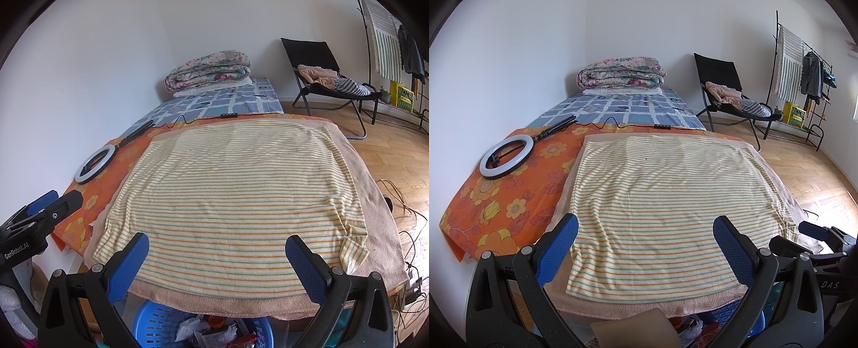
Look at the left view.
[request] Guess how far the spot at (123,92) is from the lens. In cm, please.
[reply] 88.5
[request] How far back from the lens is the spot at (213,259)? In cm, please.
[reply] 22.2
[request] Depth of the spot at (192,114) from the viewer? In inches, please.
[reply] 31.3
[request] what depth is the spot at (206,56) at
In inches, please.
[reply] 38.8
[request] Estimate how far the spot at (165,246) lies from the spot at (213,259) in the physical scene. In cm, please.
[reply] 8.5
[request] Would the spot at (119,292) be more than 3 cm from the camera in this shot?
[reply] yep
